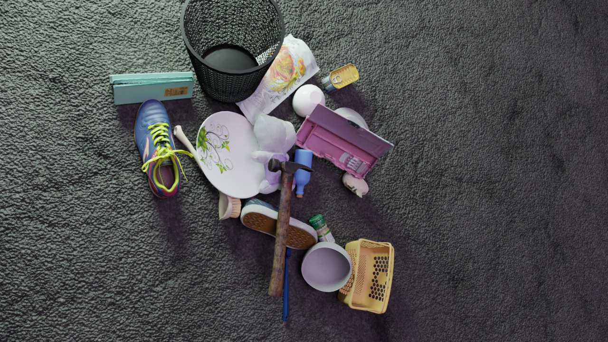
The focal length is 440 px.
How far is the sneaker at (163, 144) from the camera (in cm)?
102.4
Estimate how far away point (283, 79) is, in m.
1.16
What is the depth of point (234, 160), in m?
1.10
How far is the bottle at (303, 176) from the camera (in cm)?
119.3
